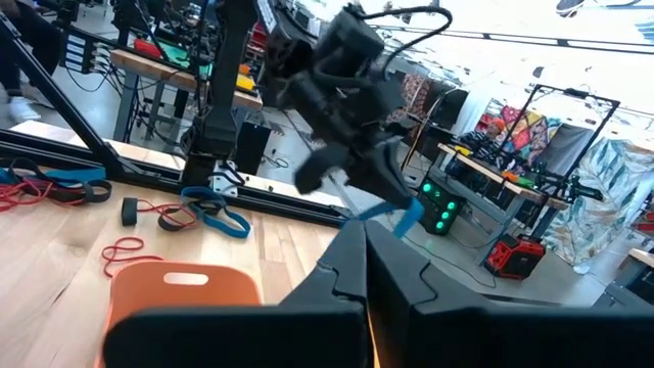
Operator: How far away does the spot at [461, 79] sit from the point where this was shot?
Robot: 4.821 m
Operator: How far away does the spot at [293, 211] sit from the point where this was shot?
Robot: 0.748 m
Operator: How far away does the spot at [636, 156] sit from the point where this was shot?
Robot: 3.839 m
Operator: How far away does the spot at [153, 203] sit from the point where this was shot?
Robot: 0.587 m
